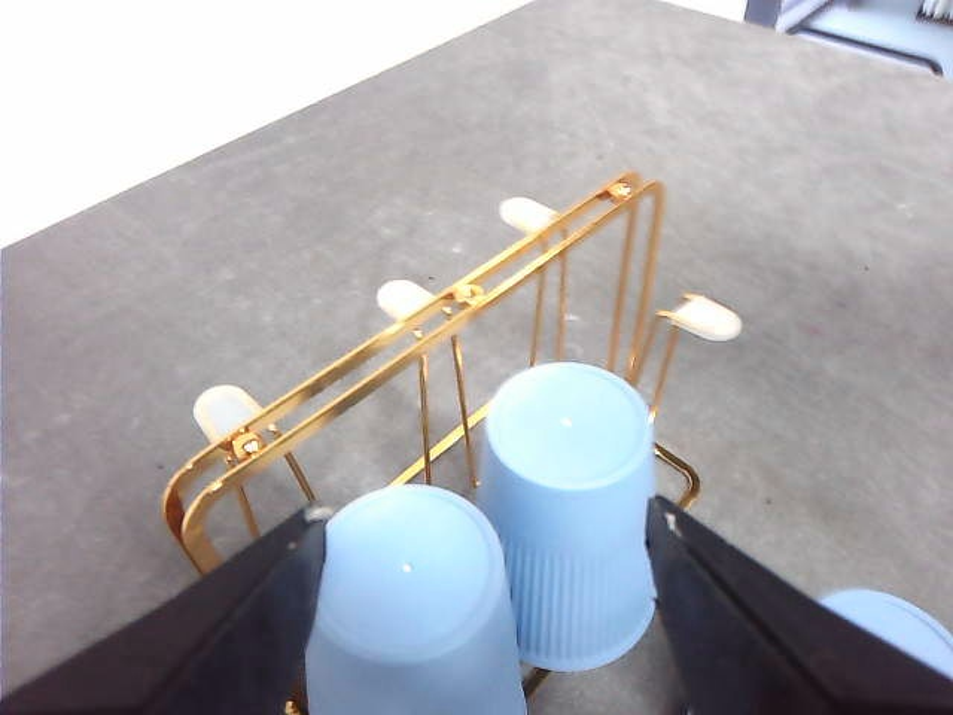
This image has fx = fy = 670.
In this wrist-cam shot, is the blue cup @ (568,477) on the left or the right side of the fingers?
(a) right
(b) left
a
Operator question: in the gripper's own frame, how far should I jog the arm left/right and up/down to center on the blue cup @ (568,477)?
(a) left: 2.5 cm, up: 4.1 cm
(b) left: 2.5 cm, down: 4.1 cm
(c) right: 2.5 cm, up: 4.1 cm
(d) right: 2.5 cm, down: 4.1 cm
d
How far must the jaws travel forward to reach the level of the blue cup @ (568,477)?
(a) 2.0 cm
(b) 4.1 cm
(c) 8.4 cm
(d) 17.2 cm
c
